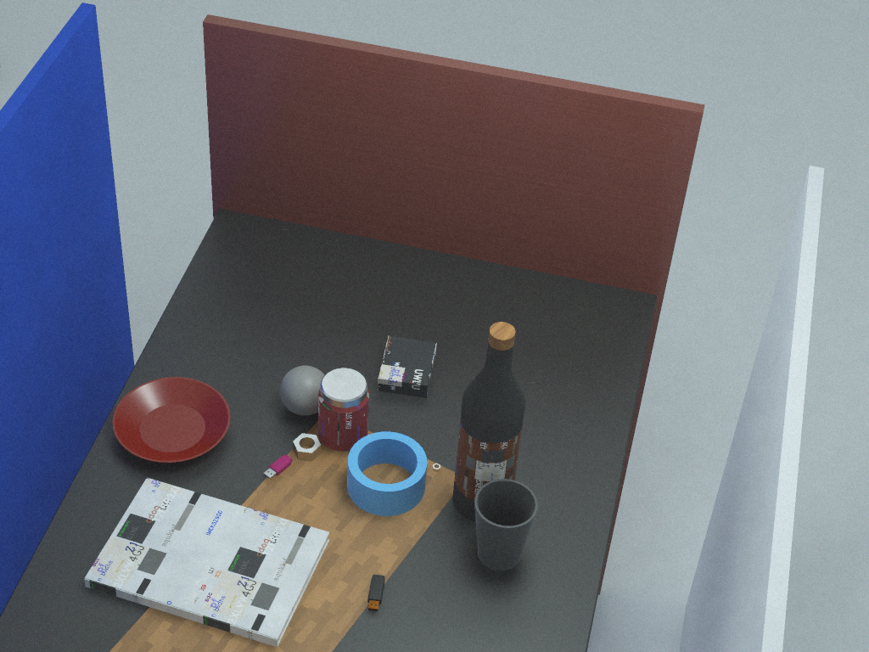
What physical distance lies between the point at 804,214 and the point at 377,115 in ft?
1.990

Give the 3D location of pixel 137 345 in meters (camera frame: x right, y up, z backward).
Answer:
(-0.610, -0.041, -3.196)

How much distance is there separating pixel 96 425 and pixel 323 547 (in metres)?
0.780

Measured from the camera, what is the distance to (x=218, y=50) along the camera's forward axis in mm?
2189

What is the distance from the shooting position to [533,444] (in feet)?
6.803

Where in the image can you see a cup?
[503,511]

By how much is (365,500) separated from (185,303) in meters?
0.459

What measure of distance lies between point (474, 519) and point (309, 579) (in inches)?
8.91

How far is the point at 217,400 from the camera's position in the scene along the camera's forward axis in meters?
2.073

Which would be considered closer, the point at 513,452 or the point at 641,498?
the point at 513,452

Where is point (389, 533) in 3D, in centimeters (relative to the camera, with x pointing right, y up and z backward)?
(-5.6, -26.0, -195.1)

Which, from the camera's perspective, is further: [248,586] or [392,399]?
[392,399]

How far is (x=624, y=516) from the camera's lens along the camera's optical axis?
294.2 centimetres

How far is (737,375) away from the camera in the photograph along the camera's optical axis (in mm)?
3233

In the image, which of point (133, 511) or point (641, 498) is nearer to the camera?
point (133, 511)

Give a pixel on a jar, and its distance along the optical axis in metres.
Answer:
(343, 408), 1.988 metres

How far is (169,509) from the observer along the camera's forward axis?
1938 mm

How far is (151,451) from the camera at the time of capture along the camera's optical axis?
6.616 ft

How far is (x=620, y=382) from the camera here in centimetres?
216.7
